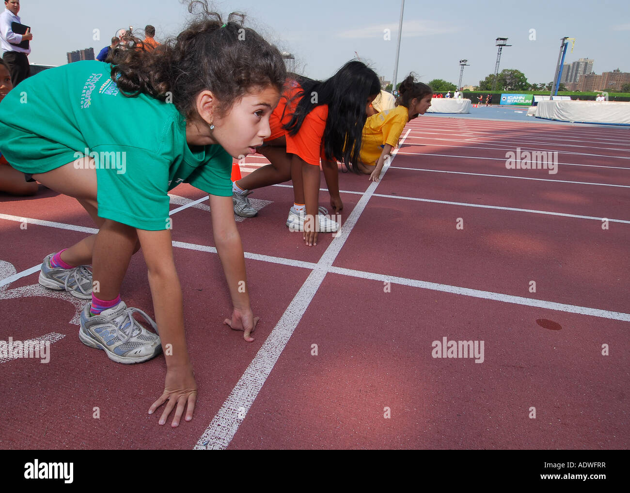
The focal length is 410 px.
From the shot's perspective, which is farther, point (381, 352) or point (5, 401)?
point (381, 352)

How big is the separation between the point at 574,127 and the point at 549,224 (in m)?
19.3

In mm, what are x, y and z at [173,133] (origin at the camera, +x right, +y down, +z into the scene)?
(-538, -431, 1538)

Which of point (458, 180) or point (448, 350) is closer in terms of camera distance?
point (448, 350)

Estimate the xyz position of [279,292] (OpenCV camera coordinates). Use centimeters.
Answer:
(-24, 31, 276)

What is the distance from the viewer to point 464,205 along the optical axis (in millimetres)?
5180

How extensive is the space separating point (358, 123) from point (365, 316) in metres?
1.58

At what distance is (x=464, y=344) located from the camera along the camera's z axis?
2.30 meters

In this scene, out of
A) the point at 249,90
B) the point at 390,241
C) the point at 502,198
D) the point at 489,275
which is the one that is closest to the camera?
the point at 249,90

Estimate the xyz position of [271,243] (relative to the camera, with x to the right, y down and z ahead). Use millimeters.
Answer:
(-386, -26, 3566)

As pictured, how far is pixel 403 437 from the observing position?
5.50 ft

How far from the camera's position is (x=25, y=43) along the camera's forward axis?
7309mm

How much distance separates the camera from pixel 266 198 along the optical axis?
498 centimetres

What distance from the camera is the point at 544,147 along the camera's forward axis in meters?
11.8

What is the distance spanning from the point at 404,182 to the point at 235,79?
5.24m

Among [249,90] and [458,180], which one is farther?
[458,180]

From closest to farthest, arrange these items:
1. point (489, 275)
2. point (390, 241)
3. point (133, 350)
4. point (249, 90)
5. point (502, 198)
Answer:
1. point (249, 90)
2. point (133, 350)
3. point (489, 275)
4. point (390, 241)
5. point (502, 198)

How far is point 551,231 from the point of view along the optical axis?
14.1 ft

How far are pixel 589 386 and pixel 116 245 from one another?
94.1 inches

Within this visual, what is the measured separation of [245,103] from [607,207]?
5.69m

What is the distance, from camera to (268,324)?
2.40 meters

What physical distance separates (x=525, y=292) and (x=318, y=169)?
183cm

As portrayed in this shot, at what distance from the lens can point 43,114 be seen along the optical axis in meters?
1.70
